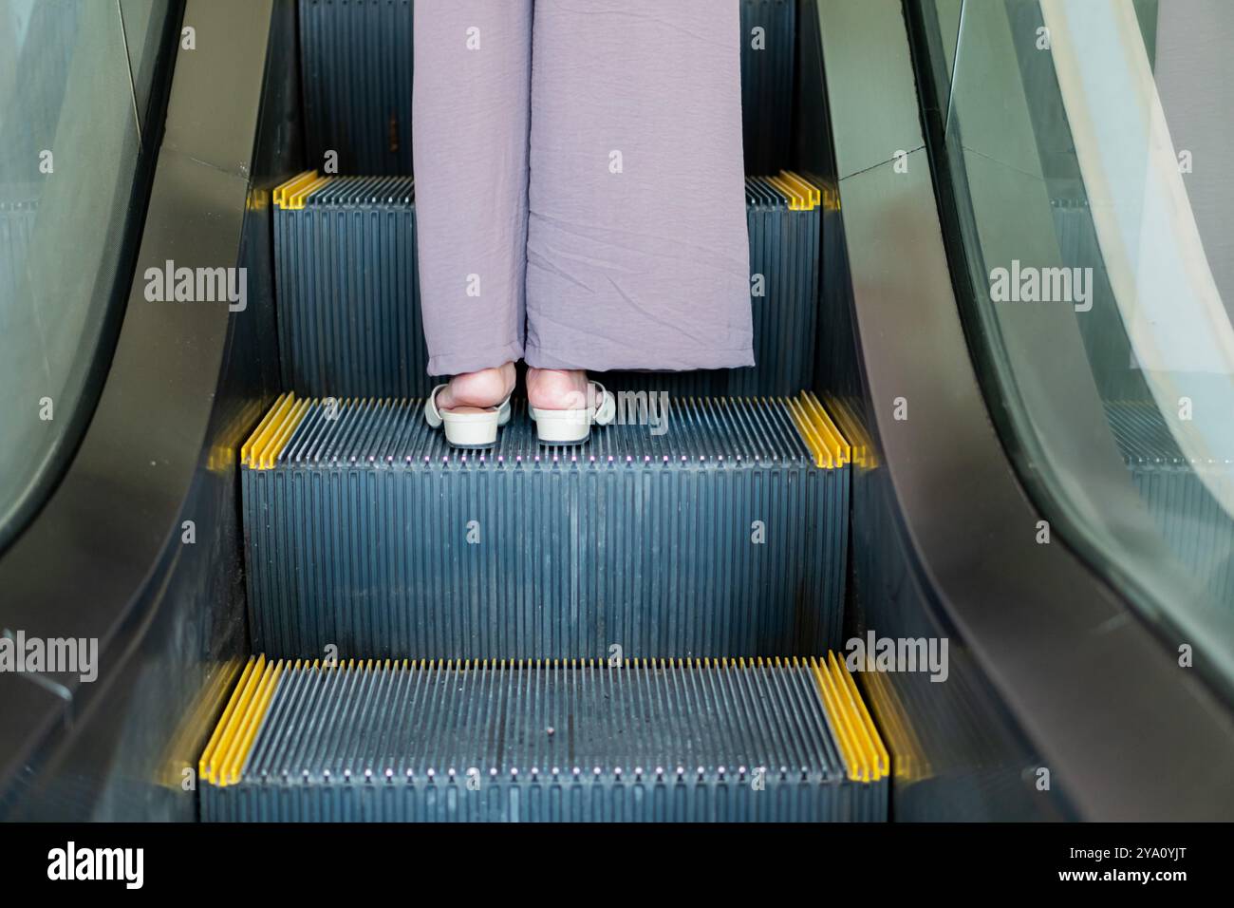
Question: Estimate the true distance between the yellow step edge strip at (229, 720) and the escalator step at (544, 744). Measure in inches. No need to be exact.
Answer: Approximately 11 inches

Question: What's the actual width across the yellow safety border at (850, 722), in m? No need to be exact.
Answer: Approximately 0.04 metres

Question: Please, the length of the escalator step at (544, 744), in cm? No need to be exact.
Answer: Approximately 60 centimetres

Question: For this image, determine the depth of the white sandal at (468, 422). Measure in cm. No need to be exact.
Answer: Approximately 187 centimetres

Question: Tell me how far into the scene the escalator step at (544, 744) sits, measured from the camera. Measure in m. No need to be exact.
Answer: Approximately 1.70 metres

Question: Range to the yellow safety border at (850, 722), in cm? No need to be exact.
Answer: Approximately 173 centimetres

